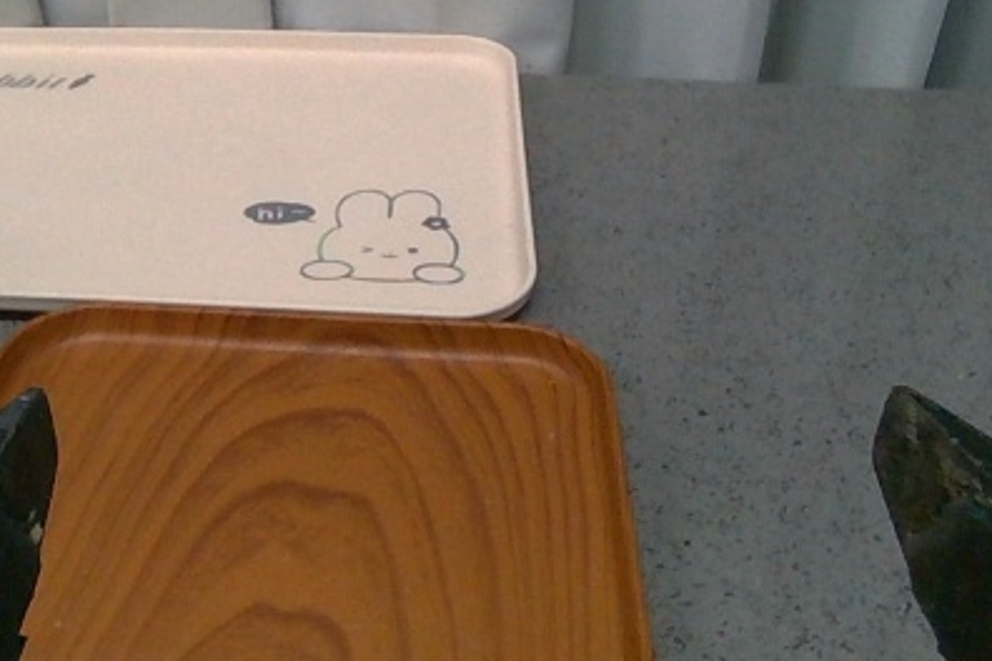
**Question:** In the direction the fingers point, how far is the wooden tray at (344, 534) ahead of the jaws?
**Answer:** 5.5 inches

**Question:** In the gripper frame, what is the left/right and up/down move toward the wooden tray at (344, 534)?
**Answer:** left by 0.6 inches, down by 7.1 inches

